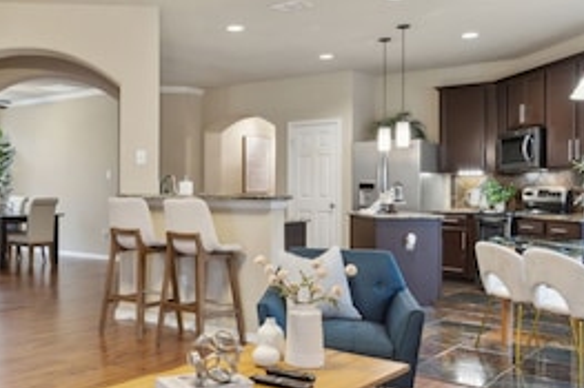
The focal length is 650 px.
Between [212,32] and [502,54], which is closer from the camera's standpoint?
[212,32]

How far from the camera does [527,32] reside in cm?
689

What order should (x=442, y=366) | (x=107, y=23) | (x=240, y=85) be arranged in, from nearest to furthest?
(x=442, y=366) → (x=107, y=23) → (x=240, y=85)

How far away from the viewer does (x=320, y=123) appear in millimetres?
8872

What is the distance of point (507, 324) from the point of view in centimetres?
477

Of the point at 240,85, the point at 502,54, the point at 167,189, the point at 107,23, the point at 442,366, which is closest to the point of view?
the point at 442,366

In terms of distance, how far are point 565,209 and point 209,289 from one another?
3.98m

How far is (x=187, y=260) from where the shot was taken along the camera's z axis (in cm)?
516

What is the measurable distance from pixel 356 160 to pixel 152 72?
3861mm

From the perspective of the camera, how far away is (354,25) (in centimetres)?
639

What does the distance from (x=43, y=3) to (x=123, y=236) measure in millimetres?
2059

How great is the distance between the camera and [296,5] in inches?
221

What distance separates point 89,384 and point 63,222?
686cm

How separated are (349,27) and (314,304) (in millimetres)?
4413

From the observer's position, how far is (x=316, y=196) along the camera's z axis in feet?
29.2

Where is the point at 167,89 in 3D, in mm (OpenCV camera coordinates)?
(-1931, -1591, 9685)

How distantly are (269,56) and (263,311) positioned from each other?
504 centimetres

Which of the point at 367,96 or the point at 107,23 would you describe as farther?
the point at 367,96

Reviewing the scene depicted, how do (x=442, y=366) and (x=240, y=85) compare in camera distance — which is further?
(x=240, y=85)

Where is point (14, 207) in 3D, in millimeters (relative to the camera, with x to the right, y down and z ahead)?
(-4329, 205, 9554)

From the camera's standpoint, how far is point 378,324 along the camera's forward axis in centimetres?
337

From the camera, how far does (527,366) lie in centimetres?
439

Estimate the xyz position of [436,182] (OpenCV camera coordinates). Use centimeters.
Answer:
(175, -15, 858)
